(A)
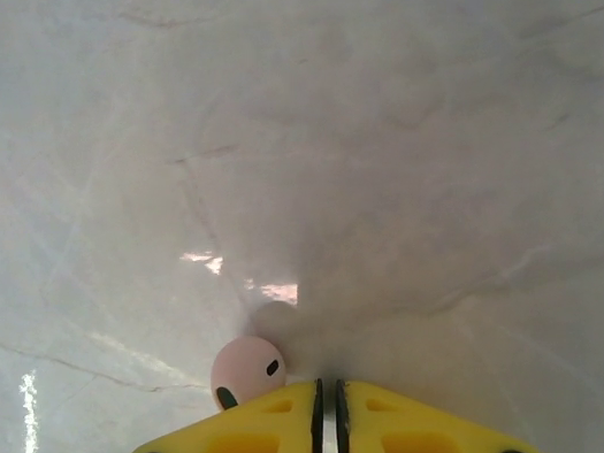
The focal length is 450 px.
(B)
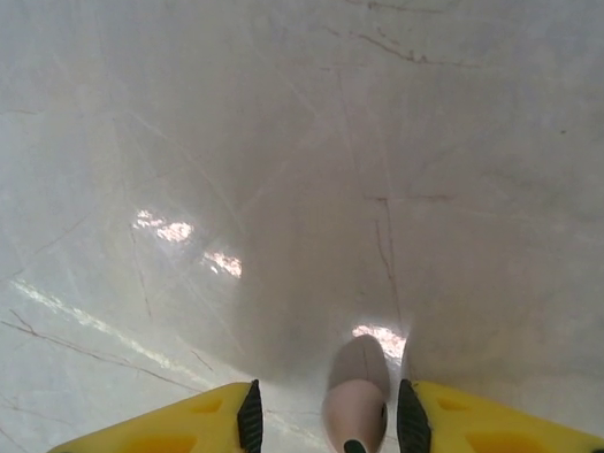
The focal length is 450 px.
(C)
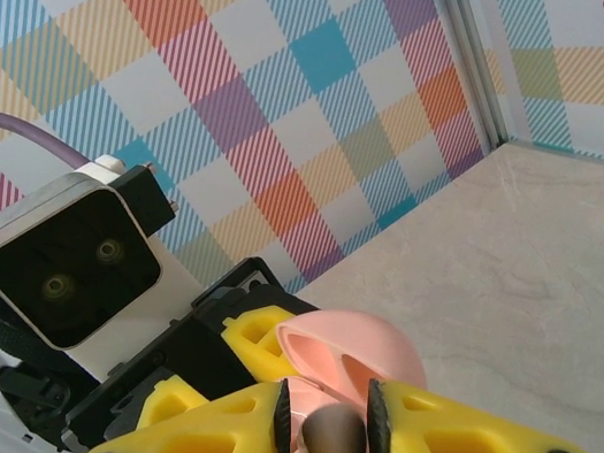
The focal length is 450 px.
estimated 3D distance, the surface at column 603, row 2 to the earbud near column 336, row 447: 66.8 cm
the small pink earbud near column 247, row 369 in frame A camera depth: 8.9 cm
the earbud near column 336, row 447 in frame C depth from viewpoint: 8.9 cm
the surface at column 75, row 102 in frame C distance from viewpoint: 61.9 cm
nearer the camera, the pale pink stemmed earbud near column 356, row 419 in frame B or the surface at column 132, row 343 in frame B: The pale pink stemmed earbud near column 356, row 419 in frame B
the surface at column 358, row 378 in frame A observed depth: 8.8 cm
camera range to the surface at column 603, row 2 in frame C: 54.5 cm
